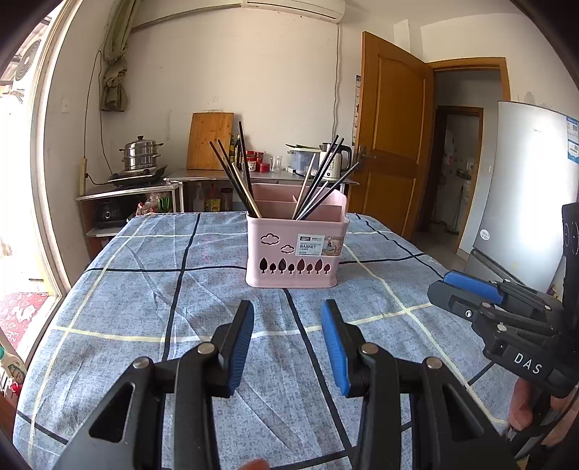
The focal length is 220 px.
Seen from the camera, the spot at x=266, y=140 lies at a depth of 1537 mm.
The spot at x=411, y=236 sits 1897 mm from the camera.
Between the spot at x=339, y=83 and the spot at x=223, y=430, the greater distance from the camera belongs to the spot at x=339, y=83.
